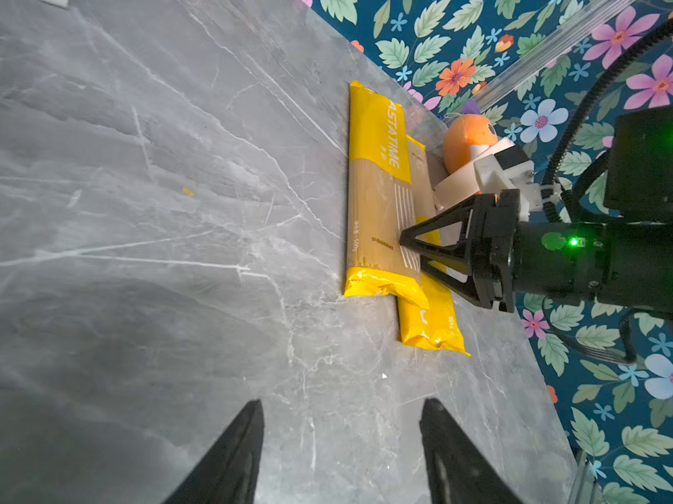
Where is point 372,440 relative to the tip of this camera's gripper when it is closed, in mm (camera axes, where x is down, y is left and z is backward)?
(81, -25, -117)

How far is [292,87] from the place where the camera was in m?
0.311

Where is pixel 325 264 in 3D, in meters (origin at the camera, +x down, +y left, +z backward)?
(0.011, 0.009, -0.245)

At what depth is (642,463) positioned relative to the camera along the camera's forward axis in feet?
1.507

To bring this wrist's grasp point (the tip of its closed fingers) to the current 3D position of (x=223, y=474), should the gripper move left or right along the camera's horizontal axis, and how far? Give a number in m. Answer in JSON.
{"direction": "left", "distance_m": 0.027}

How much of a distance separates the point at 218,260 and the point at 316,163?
147 mm

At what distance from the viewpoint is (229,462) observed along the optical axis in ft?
0.214

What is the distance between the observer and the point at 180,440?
0.138m

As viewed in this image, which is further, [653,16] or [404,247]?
[653,16]

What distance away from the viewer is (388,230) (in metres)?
0.279

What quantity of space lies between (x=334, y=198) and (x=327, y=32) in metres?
0.295

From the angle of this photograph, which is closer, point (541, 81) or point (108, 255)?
point (108, 255)

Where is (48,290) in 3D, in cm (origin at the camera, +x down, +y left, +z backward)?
(1.6, 12.6, -12.8)

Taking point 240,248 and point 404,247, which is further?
point 404,247

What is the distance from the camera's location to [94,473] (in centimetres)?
11.7

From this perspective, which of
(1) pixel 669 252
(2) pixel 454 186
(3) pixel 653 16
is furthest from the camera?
(3) pixel 653 16

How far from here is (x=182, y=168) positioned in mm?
191

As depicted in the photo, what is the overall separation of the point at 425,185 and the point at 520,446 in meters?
0.350

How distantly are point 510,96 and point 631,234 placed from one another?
62.1cm

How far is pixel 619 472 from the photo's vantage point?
0.477 meters

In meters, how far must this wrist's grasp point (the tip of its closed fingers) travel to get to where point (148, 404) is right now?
0.102

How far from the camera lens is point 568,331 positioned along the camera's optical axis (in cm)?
54.8

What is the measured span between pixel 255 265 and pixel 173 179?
0.237 ft

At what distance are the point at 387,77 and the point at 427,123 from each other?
0.406ft

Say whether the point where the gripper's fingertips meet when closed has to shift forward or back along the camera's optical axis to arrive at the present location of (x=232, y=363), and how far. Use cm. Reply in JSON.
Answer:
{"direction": "forward", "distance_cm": 7.3}

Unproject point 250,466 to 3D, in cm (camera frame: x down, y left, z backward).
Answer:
(4.9, 2.1, -6.9)

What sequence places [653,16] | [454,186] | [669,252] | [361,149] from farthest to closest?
1. [653,16]
2. [454,186]
3. [361,149]
4. [669,252]
